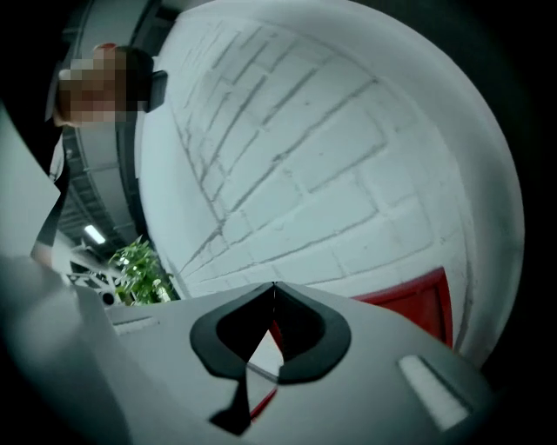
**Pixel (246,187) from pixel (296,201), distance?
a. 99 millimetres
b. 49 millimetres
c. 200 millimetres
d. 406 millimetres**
a.

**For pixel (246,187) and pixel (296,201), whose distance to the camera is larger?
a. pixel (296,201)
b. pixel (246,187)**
b.

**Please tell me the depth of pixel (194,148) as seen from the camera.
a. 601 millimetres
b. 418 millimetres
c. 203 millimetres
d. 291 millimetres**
d.

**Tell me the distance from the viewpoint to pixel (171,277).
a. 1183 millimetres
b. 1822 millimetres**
a.

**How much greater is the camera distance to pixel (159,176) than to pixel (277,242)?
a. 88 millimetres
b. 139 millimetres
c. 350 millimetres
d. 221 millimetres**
c.

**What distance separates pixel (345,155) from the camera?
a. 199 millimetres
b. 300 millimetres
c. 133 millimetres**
c.

